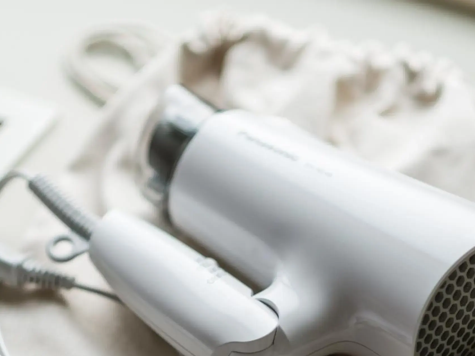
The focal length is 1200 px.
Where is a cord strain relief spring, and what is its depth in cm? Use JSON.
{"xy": [63, 206], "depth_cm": 54.9}
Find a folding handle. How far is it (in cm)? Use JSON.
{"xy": [181, 294], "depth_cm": 50.3}
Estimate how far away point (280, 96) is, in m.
0.62
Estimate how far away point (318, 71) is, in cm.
61.8
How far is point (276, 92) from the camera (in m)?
0.62
